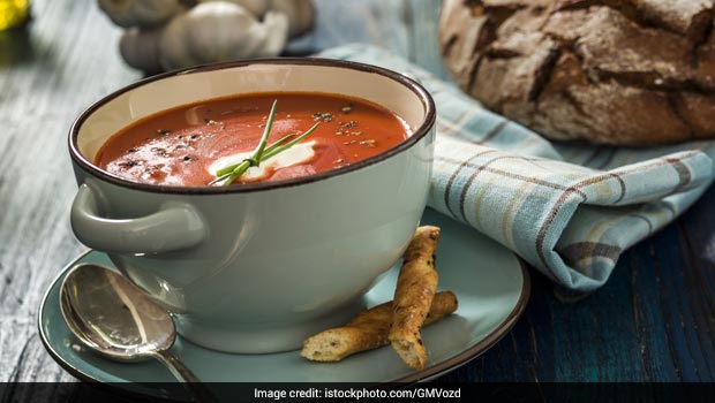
Query: Before I do anything, I need to know how wide the toasted bread stick seen at (368, 331) is. Report lengths in centimeters. Format: JSON
Result: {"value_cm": 1.4}
Query: please estimate depth for the soup bowl seen at (266, 225)
Report lengths in centimeters. Format: JSON
Result: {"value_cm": 50.1}
Query: The soup bowl seen at (266, 225): how wide (centimeters)? Format: JSON
Result: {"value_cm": 12.6}
Query: Guess how far the saucer seen at (446, 337) is from the lens. Report lengths in centimeters. Format: JSON
Result: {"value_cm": 53.8}
Query: Longest visible extent of the saucer seen at (446, 337) (centimeters)? Format: JSON
Result: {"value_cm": 17.5}
